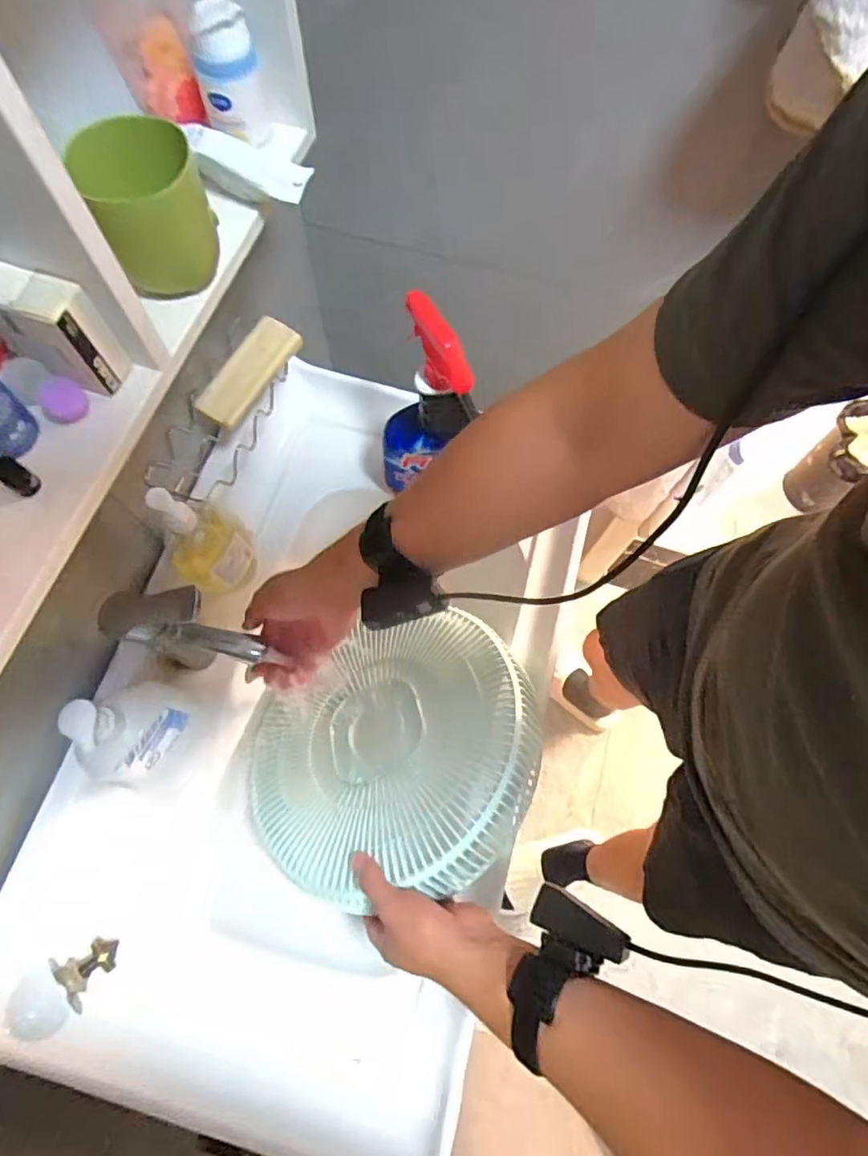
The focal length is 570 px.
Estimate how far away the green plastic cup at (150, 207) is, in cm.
37.7
